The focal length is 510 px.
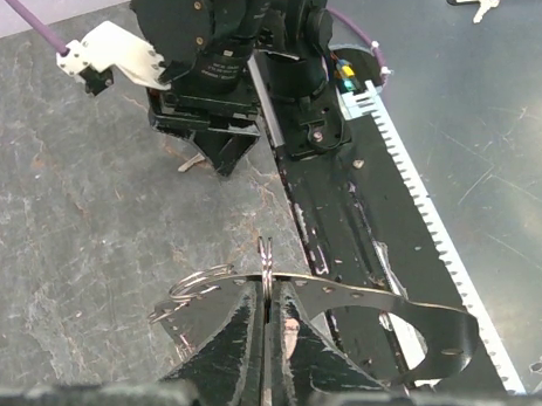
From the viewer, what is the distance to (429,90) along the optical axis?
56.7 cm

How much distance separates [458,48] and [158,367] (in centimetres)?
48.1

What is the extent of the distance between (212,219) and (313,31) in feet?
0.673

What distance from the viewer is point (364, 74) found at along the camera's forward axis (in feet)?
1.946

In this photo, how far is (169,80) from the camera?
409 mm

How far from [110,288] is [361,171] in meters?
0.275

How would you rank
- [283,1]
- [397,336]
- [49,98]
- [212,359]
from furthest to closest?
[49,98] → [283,1] → [397,336] → [212,359]

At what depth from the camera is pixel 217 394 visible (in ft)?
0.237

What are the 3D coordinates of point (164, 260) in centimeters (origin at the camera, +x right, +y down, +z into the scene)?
(-10.5, 5.7, 49.8)

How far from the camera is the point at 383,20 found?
0.641m

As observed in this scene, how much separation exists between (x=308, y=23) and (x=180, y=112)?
14.8 centimetres

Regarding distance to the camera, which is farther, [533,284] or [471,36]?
[471,36]

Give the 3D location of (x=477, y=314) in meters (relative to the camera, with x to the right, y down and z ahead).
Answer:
(0.176, 0.095, 0.425)

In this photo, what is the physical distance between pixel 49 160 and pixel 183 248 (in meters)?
0.214

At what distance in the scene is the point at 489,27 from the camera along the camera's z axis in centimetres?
60.8

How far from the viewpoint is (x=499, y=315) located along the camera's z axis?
421 millimetres

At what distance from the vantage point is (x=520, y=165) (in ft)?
1.636

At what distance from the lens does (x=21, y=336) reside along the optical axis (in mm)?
473

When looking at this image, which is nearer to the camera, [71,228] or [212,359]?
[212,359]

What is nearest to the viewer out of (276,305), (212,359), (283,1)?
(212,359)

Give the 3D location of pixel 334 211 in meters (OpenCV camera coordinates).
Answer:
(0.062, 0.009, 0.501)

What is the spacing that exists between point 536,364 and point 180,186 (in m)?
0.374

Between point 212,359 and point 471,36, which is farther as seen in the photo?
point 471,36
